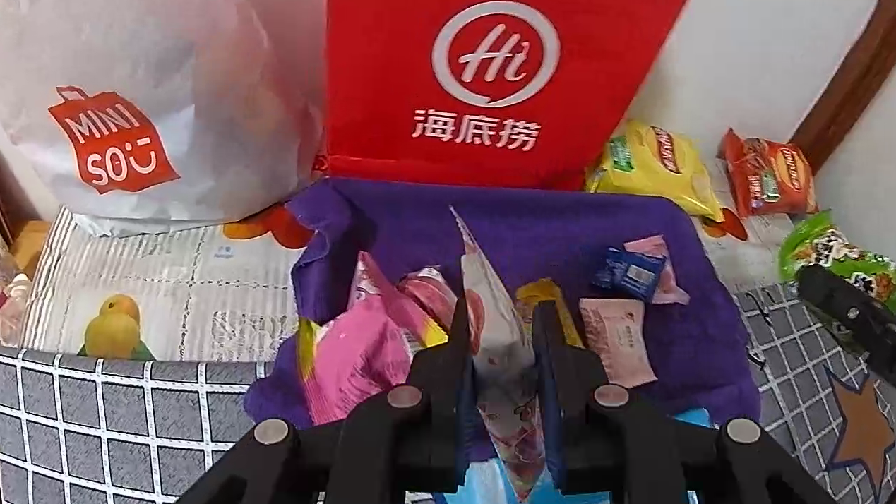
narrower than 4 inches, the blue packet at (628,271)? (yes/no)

Yes.

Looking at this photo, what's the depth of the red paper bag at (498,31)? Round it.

Close to 10 inches.

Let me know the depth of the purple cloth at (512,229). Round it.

It's roughly 15 inches from the lens.

